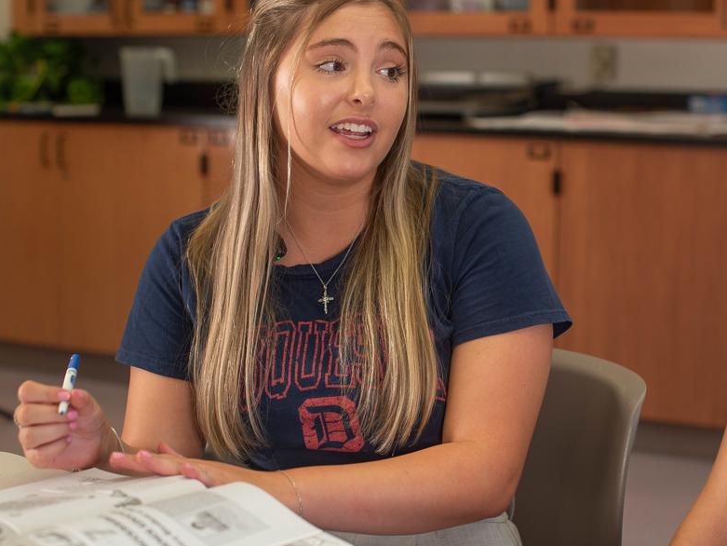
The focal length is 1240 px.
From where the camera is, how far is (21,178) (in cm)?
426

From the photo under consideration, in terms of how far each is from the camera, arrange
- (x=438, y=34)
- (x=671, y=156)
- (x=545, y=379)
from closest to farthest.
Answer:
(x=545, y=379), (x=671, y=156), (x=438, y=34)

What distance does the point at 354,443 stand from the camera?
149 centimetres

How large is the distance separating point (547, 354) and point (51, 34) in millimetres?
3562

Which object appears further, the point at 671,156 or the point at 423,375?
the point at 671,156

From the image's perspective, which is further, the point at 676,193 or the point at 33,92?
the point at 33,92

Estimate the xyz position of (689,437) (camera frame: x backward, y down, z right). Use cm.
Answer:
(-344, 46, 91)

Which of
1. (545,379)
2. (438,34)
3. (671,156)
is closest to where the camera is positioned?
(545,379)

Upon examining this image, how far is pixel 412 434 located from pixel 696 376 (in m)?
2.05

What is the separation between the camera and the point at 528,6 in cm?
376

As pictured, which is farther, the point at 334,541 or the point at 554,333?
the point at 554,333

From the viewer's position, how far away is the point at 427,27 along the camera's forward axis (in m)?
3.91

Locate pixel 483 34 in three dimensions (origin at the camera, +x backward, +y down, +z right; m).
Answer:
(-3.83, -0.73, 0.37)

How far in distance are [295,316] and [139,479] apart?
0.40m

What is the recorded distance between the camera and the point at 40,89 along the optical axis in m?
4.54

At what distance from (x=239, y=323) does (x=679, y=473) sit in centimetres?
200

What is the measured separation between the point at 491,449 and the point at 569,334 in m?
2.14

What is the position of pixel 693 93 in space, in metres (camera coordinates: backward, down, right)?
(-3.86, -0.56, 1.04)

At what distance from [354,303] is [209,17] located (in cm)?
293

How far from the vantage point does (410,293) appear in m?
1.51

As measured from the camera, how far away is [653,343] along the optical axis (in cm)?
339

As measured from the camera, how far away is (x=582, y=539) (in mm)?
1497

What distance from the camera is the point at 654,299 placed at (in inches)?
133
